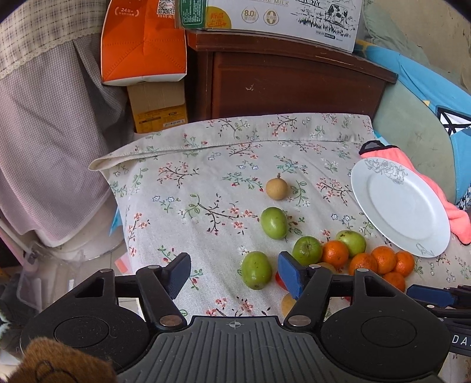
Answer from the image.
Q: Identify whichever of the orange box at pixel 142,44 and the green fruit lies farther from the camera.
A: orange box
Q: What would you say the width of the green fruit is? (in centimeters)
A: 2.8
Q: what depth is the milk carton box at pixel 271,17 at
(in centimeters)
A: 28.5
